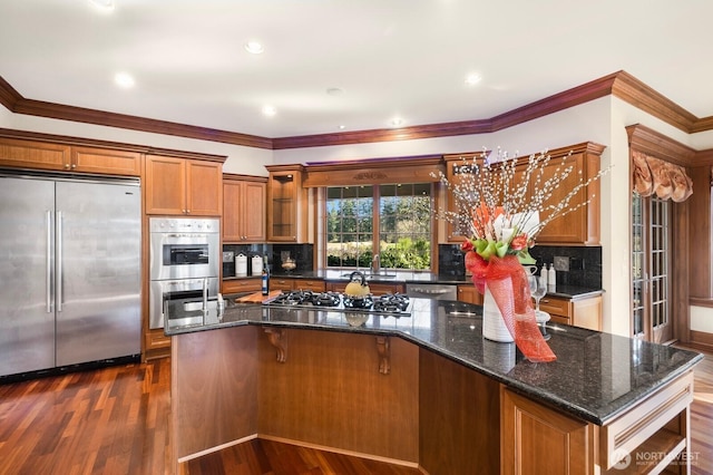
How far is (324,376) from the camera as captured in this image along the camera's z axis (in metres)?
2.21

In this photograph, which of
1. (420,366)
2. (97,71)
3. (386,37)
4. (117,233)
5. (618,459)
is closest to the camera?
(618,459)

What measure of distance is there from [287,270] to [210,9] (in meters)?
3.44

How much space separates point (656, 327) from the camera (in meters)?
4.09

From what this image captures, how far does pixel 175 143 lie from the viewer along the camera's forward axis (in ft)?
14.4

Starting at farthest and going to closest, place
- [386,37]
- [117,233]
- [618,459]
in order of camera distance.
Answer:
[117,233], [386,37], [618,459]

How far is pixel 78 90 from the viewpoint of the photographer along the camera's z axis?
11.0ft

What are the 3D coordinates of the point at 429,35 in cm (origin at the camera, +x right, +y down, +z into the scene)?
(53, -147, 243)

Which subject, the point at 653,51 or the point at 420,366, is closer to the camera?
the point at 420,366

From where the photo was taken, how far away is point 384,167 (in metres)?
4.49

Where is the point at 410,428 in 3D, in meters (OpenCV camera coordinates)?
(0.33, 1.18, 2.05)

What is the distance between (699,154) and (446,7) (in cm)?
427

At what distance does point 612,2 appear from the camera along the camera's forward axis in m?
2.10

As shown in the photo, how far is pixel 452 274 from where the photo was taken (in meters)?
4.41

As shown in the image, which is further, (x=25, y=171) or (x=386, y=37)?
(x=25, y=171)

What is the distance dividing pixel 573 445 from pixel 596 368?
14.9 inches

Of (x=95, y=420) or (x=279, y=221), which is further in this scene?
(x=279, y=221)

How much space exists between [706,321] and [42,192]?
7697mm

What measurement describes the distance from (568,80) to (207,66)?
3299 mm

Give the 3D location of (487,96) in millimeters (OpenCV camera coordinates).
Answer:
(1375, -1480, 3496)

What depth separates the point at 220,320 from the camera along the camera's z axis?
6.70 ft

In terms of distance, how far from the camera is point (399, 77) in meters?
3.08

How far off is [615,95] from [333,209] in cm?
352
